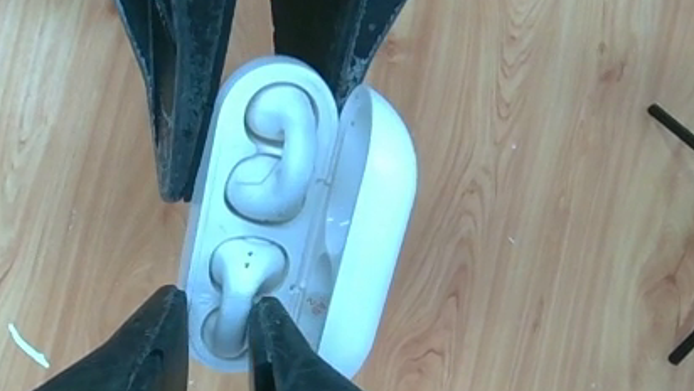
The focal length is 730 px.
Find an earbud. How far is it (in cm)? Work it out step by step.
Location: (270, 181)
Endpoints: (258, 221), (294, 86)
Size in the image = √((294 − 258)² + (221 − 86)²) = 140 px
True size ≈ 2.7 cm
Distance = focal length × true size / size in the image = 730 × 2.7 / 140 = 14.1 cm
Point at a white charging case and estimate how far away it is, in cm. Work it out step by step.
Location: (339, 240)
Endpoints: (192, 198), (400, 249)
Size in the image = √((400 − 192)² + (249 − 198)²) = 214 px
True size ≈ 4.1 cm
Distance = focal length × true size / size in the image = 730 × 4.1 / 214 = 14.0 cm
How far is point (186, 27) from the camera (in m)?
0.133
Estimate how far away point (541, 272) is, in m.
0.507
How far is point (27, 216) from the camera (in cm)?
41.9
